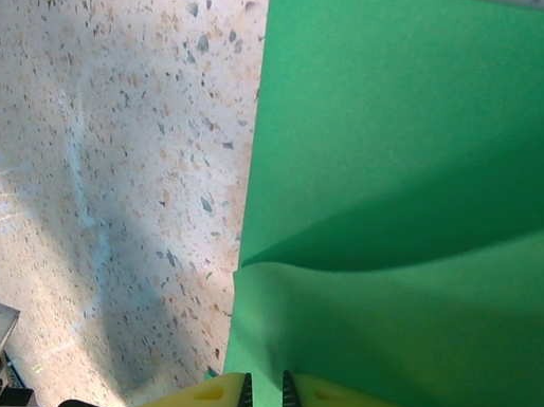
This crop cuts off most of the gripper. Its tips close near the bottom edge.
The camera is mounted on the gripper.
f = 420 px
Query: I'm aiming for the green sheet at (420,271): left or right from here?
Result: right
